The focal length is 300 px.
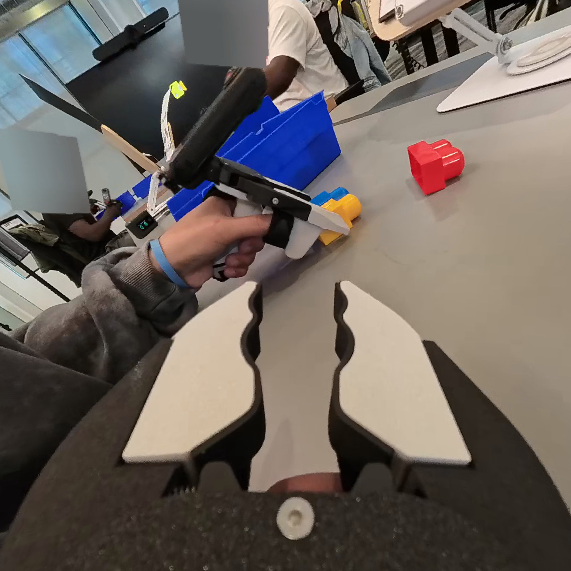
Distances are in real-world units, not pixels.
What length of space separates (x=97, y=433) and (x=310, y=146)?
21.38 inches

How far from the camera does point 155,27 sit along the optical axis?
350.7 cm

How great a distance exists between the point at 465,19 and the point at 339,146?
22.9 cm

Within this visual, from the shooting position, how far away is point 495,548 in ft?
0.137

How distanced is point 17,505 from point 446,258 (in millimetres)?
360

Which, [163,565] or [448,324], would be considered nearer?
[163,565]

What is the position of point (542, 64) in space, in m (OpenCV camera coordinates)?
(0.302, -0.258, 0.362)

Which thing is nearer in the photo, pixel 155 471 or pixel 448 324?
pixel 155 471

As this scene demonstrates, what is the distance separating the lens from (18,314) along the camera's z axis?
166.31 inches

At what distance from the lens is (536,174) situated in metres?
0.241

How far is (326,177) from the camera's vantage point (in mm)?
527

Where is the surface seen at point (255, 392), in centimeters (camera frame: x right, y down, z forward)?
(-0.7, 2.7, 7.4)

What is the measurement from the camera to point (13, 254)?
1691 mm

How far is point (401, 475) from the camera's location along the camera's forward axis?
59 millimetres

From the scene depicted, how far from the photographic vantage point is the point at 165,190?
157.3 centimetres

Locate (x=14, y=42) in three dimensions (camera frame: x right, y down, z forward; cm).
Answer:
(-320.2, -286.0, 402.2)

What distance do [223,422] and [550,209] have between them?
0.256 meters

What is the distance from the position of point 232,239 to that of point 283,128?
275 mm

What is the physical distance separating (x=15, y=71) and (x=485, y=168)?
568.5 cm

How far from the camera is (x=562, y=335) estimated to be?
0.470ft

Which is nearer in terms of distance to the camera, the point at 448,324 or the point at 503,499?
the point at 503,499
